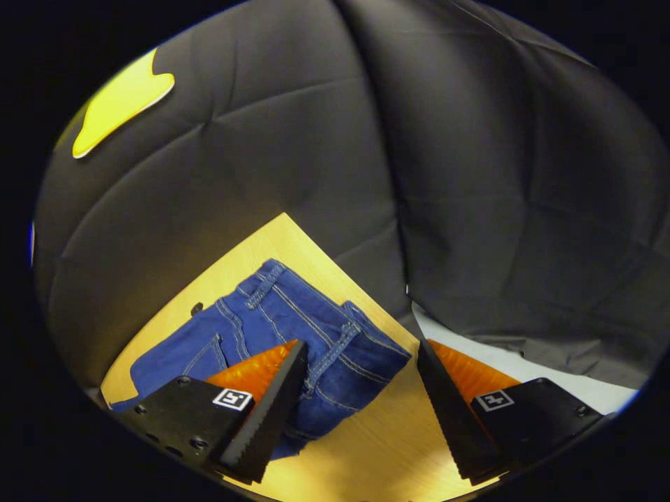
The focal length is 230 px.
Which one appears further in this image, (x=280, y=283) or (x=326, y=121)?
(x=326, y=121)

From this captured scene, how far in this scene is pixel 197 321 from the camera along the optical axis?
0.216 meters

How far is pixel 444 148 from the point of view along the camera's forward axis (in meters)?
0.311

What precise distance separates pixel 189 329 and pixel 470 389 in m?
0.278

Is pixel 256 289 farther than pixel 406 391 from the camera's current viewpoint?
Yes

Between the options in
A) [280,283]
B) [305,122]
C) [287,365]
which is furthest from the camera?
[305,122]

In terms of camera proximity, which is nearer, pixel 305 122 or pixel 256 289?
pixel 256 289

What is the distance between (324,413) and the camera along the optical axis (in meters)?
0.120

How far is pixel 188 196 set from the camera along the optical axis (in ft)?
0.904

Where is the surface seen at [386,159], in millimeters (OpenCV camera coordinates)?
(102, -215, 414)

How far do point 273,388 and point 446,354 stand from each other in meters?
0.098

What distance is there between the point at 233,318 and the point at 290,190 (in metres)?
0.253

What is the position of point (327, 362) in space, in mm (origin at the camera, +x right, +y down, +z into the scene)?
(-7, 91, 143)

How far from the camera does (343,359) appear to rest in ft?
0.478

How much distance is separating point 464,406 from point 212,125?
15.54 inches

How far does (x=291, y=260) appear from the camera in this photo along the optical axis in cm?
28.4

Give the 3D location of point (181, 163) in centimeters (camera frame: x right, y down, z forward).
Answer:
(-22.2, -14.0, 23.8)

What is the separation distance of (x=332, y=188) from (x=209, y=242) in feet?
0.809

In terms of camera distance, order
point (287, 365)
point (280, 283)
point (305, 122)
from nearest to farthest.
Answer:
point (287, 365)
point (280, 283)
point (305, 122)

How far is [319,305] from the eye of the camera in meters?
0.183

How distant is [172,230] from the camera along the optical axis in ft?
0.952

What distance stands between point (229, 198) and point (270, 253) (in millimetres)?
123

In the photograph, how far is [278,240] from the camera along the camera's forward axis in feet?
1.068
